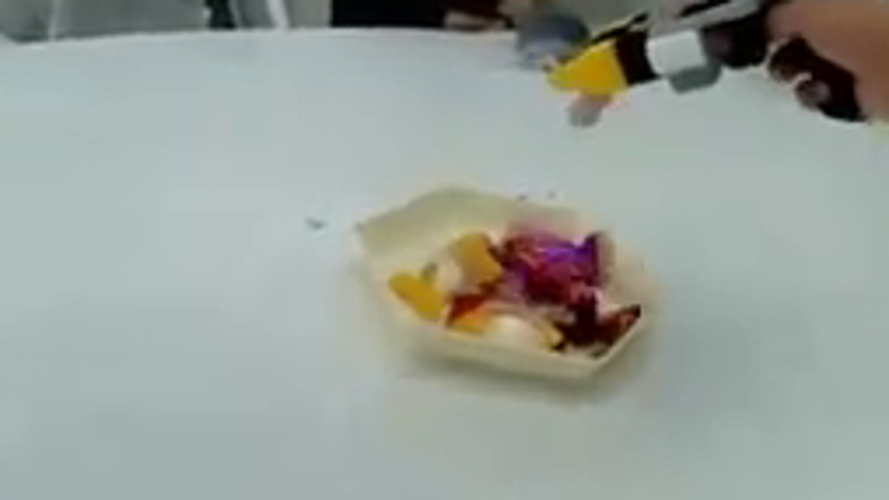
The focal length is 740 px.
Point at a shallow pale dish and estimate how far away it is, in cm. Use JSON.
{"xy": [404, 239], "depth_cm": 54.5}
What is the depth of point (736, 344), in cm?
49.4
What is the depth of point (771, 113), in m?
1.059
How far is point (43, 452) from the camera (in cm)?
34.2
